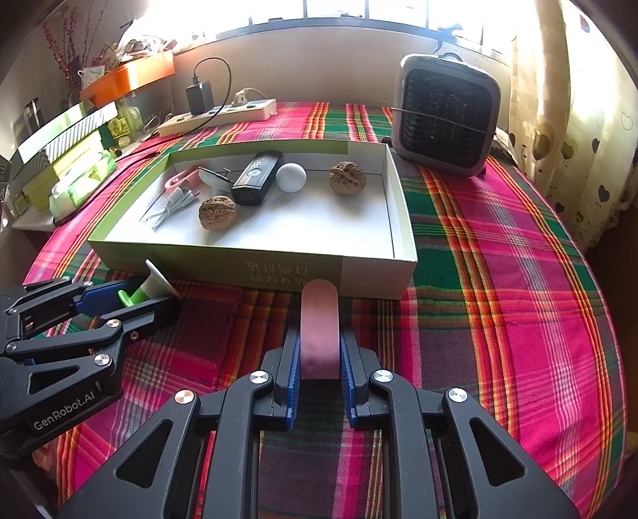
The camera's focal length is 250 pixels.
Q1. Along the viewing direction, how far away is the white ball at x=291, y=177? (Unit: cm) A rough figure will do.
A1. 19 cm

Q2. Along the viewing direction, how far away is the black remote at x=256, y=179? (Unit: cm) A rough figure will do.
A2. 18 cm

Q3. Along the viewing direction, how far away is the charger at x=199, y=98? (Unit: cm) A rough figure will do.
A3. 35 cm

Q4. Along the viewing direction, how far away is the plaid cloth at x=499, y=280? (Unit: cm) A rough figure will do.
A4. 15 cm

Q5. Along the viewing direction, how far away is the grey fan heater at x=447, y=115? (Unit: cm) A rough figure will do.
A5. 19 cm

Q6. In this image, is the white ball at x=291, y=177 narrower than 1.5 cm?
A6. Nope

